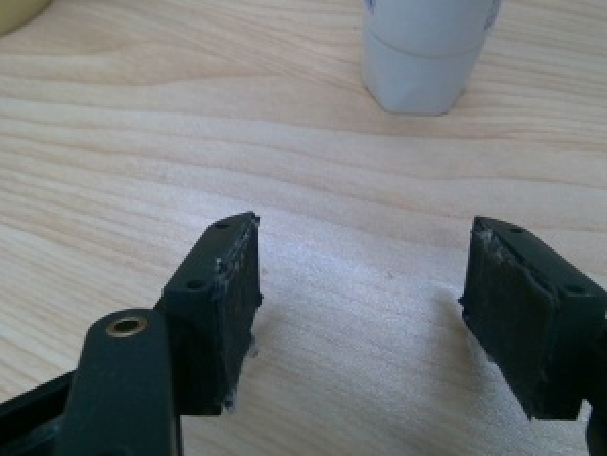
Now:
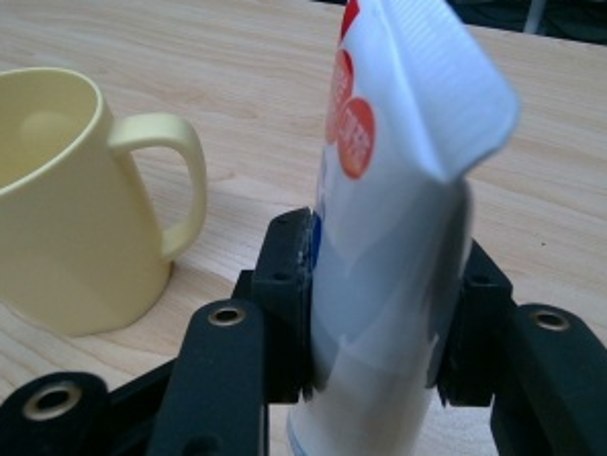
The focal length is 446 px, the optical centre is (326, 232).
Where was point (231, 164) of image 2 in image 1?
out of view
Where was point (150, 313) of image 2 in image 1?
[35, 22]
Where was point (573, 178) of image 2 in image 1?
out of view
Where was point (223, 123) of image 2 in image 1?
out of view
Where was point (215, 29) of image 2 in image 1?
out of view
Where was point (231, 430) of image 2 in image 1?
on the gripper
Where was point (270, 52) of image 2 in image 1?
out of view
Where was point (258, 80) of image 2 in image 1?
out of view
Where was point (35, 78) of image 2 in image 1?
out of view
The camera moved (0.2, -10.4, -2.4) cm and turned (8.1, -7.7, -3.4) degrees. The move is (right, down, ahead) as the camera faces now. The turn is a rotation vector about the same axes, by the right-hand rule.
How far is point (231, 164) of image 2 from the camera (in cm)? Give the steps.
In image 1: out of view, so can't triangulate
Estimated depth ≈ 29.0 cm
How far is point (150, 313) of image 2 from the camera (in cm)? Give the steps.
In image 1: (35, 22)
Lens distortion: small
Corrected for the turn = (35, 22) rotated by (-8.1, 7.7, 3.4) degrees = (136, 93)
Shift in y = 93 − 313 = -220 px
Pixels from centre = 93 − 232 = -139 px
Depth = (focal length × move down − pixels from centre × move ahead) ÷ shift = (446 × (-10.4) − (-139) × (-2.4)) ÷ (-220) = (-4638.4 − 333.6) ÷ (-220) = -4972 ÷ (-220) = 22.6 cm
